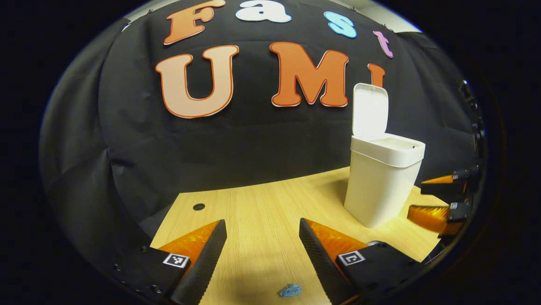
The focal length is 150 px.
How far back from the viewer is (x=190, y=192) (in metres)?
0.61

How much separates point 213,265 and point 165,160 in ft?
1.94

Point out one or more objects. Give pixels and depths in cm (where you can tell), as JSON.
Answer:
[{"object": "wooden worktop", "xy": [261, 206], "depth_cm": 53.2}, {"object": "white garbage bin", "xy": [380, 182], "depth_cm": 30.5}, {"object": "crumpled paper", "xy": [290, 290]}]

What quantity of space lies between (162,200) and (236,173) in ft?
1.33

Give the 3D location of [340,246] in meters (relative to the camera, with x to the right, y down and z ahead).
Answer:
(0.055, 0.079, 0.082)

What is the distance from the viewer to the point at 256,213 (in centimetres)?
49.3

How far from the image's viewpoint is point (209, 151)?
1.807ft

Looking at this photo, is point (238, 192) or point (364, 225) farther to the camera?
point (238, 192)

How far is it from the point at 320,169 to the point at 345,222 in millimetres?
350

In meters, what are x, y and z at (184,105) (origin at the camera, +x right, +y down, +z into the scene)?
(-0.313, -0.202, 0.459)

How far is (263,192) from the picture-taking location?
620 millimetres

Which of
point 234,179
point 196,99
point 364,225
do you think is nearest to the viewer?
point 364,225

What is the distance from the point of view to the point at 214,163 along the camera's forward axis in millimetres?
576

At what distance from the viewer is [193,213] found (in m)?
0.47

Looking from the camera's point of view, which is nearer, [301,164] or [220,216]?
[220,216]

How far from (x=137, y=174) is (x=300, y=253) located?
72.5 centimetres

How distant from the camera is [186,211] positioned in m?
0.48

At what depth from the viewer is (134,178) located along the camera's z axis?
0.46 m
